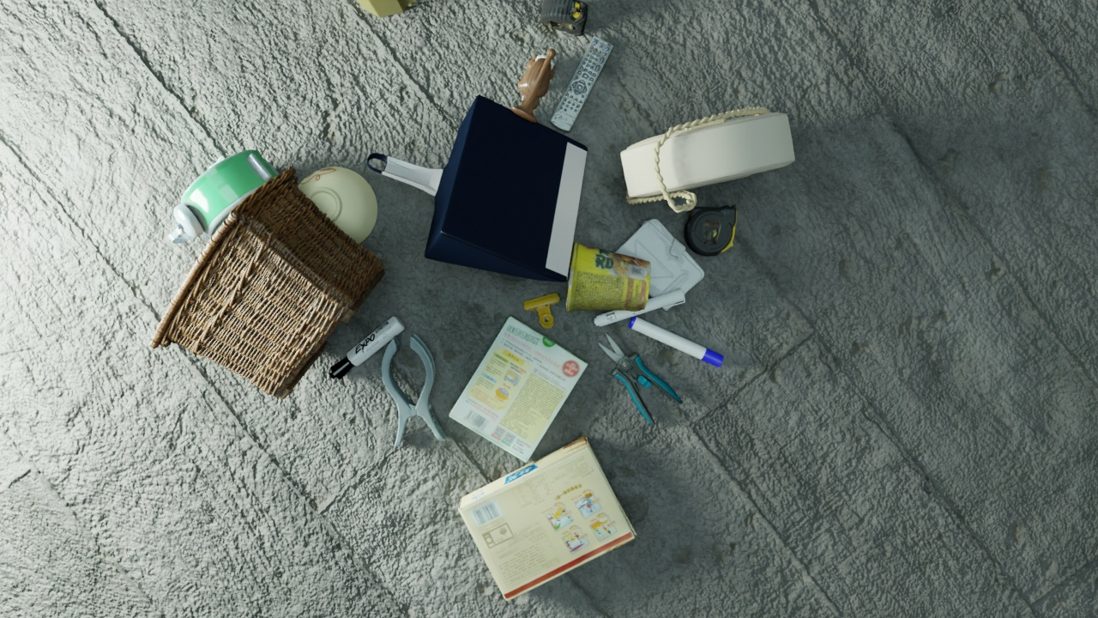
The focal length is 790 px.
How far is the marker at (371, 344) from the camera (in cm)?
111.8
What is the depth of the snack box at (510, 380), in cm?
112.3
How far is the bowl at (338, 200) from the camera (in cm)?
107.8
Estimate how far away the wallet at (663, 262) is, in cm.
111.1
